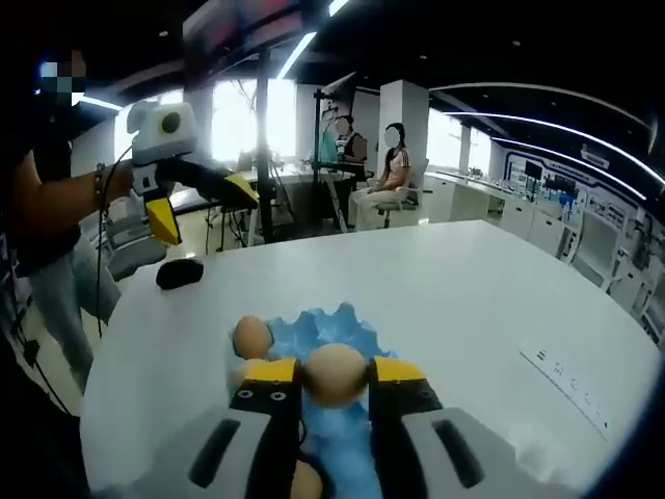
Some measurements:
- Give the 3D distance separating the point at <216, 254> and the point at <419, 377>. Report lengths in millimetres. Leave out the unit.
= 451
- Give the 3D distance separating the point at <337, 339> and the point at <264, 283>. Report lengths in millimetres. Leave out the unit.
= 177
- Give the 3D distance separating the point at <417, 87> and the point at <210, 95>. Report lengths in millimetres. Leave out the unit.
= 3984
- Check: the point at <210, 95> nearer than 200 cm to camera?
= no
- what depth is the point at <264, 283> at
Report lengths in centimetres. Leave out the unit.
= 34
